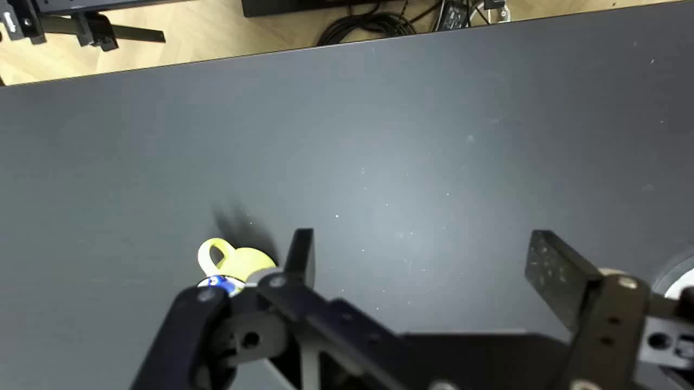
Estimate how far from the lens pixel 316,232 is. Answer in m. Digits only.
0.542
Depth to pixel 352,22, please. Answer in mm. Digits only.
1169
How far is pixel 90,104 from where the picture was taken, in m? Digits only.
0.509
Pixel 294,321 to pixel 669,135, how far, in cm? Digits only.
51.9
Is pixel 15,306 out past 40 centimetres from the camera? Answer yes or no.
yes
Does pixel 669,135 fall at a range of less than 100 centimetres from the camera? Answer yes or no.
yes
